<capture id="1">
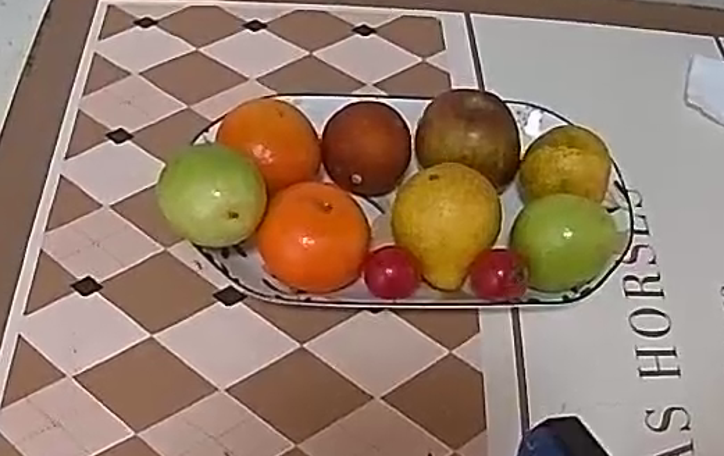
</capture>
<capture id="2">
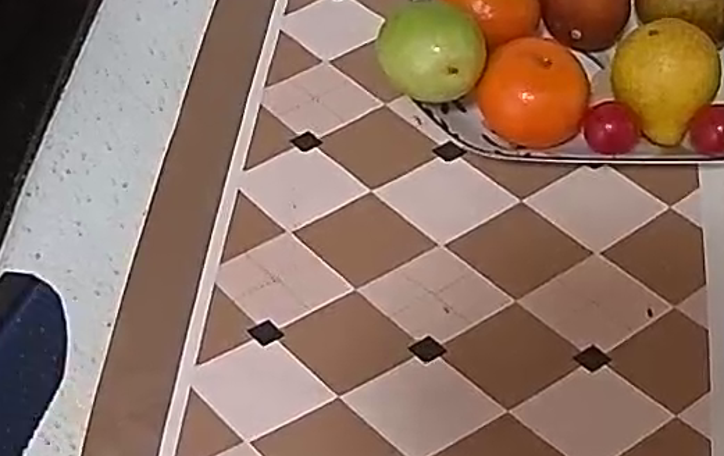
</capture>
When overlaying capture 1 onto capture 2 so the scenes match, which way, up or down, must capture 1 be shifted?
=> up
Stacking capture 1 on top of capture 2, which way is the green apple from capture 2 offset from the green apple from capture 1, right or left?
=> right
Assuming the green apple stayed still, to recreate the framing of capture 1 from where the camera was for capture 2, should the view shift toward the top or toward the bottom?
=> toward the top
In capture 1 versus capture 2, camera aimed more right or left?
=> right
